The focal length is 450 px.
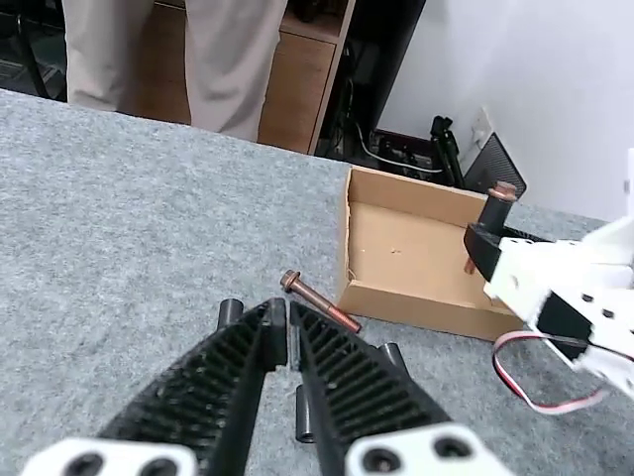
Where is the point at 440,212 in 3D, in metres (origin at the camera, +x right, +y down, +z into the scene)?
(0.139, -0.020, 0.461)

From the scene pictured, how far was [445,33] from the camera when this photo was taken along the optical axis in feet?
4.45

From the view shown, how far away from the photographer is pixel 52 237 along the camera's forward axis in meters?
0.37

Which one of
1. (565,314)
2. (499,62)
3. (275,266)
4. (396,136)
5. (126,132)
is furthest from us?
(396,136)

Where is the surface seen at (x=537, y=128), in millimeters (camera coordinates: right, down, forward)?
(533, -237, 1035)

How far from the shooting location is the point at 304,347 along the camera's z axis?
11.4 cm

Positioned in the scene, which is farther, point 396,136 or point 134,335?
point 396,136

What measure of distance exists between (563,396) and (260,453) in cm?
23.4

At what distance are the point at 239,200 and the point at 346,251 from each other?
5.24 inches

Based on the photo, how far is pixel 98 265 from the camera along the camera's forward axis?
356 millimetres

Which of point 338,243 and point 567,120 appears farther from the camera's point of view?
point 567,120

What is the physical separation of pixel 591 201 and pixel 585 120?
16.8 centimetres

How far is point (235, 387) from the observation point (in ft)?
0.32

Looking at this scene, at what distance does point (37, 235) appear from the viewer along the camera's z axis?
0.37 m

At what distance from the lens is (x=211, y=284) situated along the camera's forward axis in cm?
36.0

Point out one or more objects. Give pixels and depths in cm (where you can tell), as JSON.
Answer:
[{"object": "box floor", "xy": [416, 248], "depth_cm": 43.2}, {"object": "bolt", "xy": [319, 303]}, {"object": "sleeve", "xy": [230, 311]}]

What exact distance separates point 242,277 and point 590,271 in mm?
245

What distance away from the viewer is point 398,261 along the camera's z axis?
0.42 m
